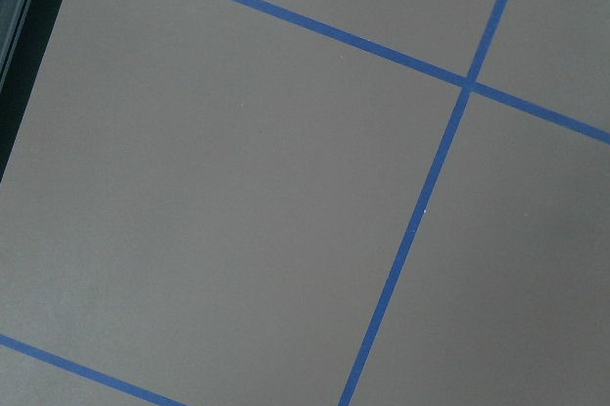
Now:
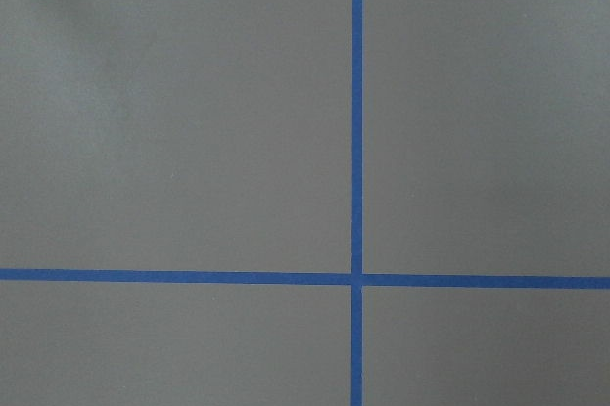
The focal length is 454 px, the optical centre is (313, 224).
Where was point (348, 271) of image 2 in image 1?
[464, 75]
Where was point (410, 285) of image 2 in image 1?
[512, 106]
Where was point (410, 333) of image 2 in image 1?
[495, 145]
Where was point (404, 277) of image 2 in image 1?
[509, 97]
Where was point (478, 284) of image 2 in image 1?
[567, 125]
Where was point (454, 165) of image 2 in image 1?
[592, 16]
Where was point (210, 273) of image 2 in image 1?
[345, 33]
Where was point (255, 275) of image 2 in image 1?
[383, 49]
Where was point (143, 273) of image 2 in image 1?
[287, 12]
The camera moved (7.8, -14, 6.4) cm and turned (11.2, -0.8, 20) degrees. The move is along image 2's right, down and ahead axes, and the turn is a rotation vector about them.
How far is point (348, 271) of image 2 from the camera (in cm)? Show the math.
Same point in image 1: (464, 75)
Lens distortion: small
Corrected for the turn = (464, 75) rotated by (-11.2, 0.8, -20) degrees = (420, 126)
Parallax in y = 126 − 271 = -145 px
Pixels from centre = 126 − 224 = -98 px
Depth = (focal length × move down − pixels from centre × move ahead) / parallax = (454 × (-14) − (-98) × 6.4) / (-145) = (-6356 − (-627.2)) / (-145) = -5728.8 / (-145) = 39.5 cm
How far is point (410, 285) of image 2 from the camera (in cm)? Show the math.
Same point in image 1: (512, 106)
Lens distortion: small
Corrected for the turn = (512, 106) rotated by (-11.2, 0.8, -20) degrees = (475, 136)
Parallax in y = 136 − 285 = -149 px
Pixels from centre = 136 − 224 = -88 px
Depth = (focal length × move down − pixels from centre × move ahead) / parallax = (454 × (-14) − (-88) × 6.4) / (-149) = (-6356 − (-563.2)) / (-149) = -5792.8 / (-149) = 38.9 cm
